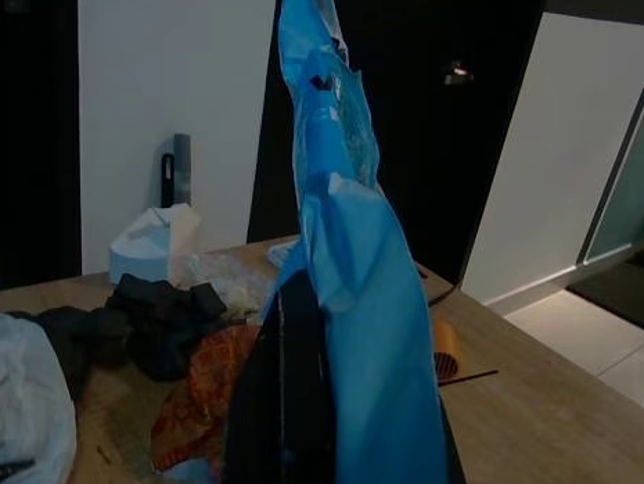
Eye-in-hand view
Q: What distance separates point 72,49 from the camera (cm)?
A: About 78.0 cm
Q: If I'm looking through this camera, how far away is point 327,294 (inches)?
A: About 3.1 in
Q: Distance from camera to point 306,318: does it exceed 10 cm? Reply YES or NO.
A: NO
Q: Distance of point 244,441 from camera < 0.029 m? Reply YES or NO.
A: NO
